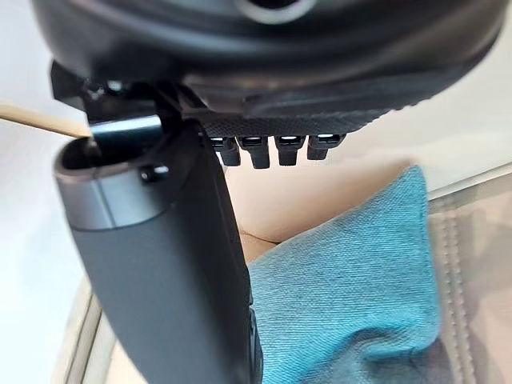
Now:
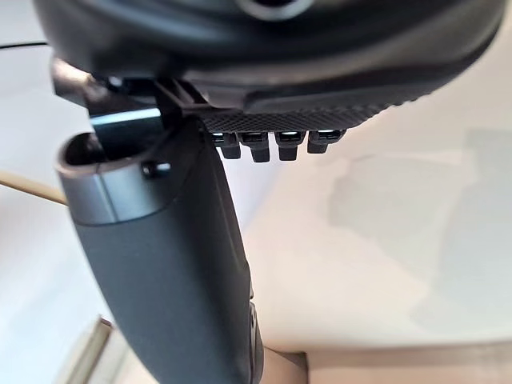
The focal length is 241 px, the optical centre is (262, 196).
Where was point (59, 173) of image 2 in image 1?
on the gripper
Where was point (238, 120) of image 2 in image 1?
on the gripper
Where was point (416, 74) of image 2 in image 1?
on the gripper
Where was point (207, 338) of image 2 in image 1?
on the gripper
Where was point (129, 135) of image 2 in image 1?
on the gripper
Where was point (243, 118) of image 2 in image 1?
on the gripper
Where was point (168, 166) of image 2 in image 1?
on the gripper
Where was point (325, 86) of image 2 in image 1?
on the gripper
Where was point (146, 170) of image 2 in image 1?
on the gripper
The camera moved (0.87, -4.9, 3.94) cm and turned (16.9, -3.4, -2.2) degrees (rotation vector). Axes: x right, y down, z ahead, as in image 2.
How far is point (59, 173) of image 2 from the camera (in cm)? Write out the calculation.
Match in image 1: it moves with the camera, so can't triangulate
Depth ≈ 4.4 cm
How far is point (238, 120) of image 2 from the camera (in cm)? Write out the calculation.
Match in image 1: it moves with the camera, so can't triangulate
Depth ≈ 7.1 cm
